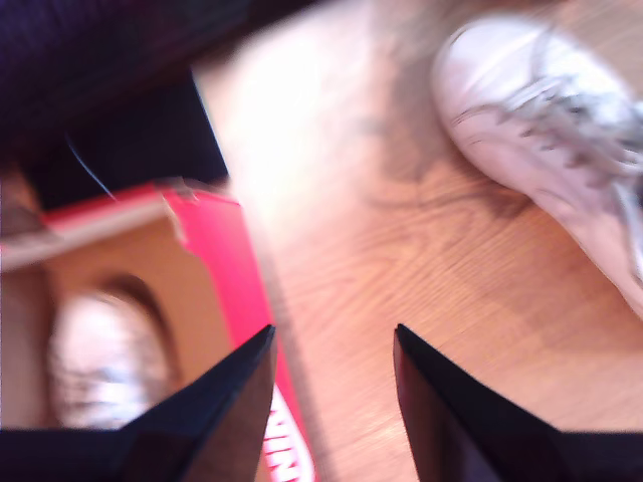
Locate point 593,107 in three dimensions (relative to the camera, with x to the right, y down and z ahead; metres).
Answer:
(0.151, -0.076, 0.261)

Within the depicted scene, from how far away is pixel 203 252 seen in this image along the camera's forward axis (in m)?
0.29

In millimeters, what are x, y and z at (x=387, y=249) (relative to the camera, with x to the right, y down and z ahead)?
(47, 7, 357)

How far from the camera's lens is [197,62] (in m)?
0.38

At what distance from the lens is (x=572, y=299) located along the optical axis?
0.33 metres

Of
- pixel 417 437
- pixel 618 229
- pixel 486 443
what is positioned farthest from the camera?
pixel 618 229

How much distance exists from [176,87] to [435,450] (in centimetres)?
37.5

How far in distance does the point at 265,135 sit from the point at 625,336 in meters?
0.31

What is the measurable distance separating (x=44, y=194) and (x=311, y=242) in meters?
0.25

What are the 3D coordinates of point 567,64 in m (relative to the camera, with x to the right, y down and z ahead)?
(0.148, -0.109, 0.285)

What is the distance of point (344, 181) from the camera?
366 millimetres

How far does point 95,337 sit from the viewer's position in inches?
14.28

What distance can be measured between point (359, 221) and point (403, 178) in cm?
4.8

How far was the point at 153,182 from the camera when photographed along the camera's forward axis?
390mm

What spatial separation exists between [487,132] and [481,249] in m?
0.09

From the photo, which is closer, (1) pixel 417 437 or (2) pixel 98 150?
(1) pixel 417 437

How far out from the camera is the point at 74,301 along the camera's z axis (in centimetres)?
38.4

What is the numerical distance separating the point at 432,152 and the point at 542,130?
3.56 inches

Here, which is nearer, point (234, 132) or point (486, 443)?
point (486, 443)

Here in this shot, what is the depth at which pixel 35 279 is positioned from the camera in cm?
41.5

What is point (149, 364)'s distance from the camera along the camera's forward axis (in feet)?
1.24

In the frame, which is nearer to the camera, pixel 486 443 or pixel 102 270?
pixel 486 443

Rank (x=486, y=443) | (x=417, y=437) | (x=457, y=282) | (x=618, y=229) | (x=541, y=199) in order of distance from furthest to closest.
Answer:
(x=457, y=282) > (x=541, y=199) > (x=618, y=229) > (x=417, y=437) > (x=486, y=443)
